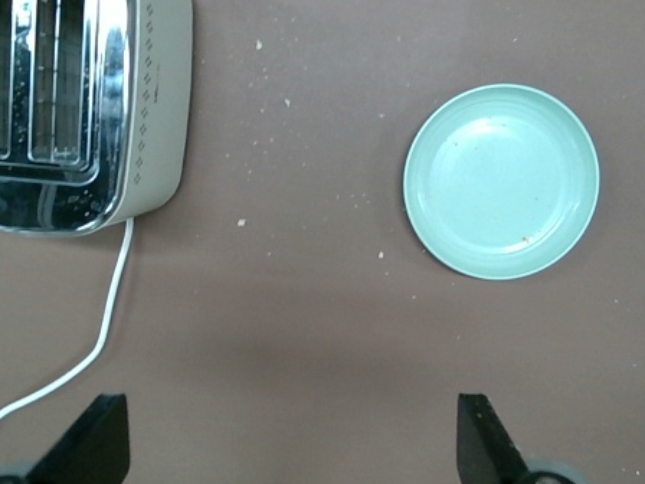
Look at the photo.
For a robot that picked up the toaster, which way would it carry it to reach the blue plate near (503, 173), left or right in the frame?
[1] left
[2] right
-> 2
Is the blue plate near (503, 173) down or up from the toaster, going by the image?
[1] down
[2] up
-> 1
Does the blue plate near (503, 173) have a width above 0.3 metres?
[1] Yes
[2] No
-> 2
